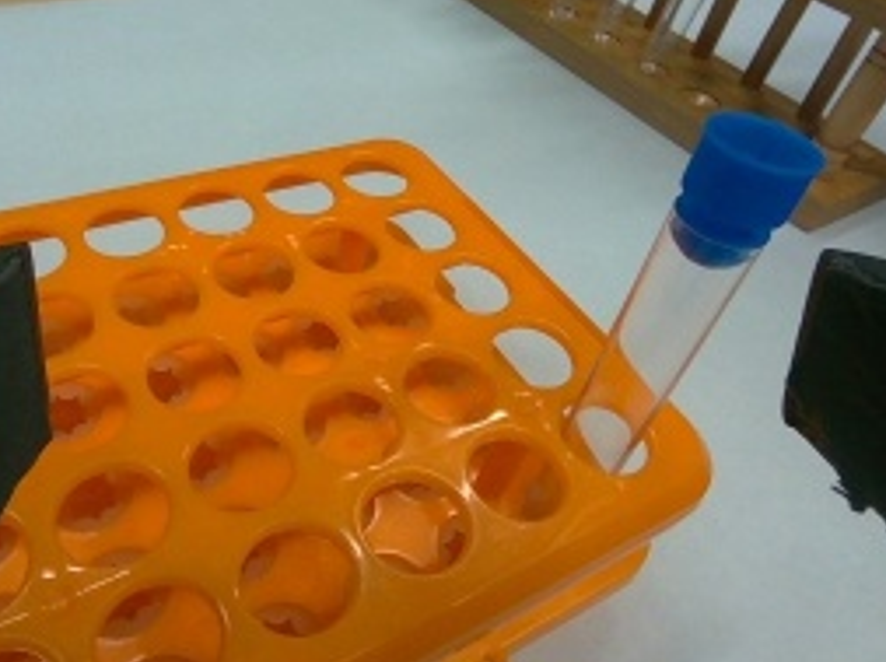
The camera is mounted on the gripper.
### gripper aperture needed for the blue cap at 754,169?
~1.5 cm

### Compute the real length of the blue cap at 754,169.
~2.3 cm

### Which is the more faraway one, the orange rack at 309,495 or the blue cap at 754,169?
the orange rack

